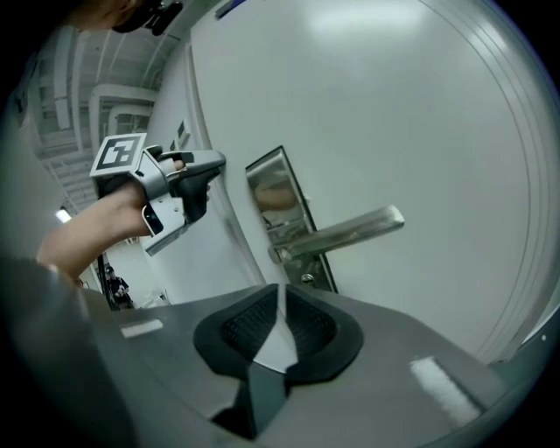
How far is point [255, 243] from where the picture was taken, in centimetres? 22.5 cm
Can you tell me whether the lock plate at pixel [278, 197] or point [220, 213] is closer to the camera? the lock plate at pixel [278, 197]
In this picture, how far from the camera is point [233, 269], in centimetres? 39.2 cm
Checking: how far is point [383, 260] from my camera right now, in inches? 5.9 in
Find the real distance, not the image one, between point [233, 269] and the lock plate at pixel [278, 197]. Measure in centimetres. 32.4 cm
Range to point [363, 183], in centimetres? 14.2 cm
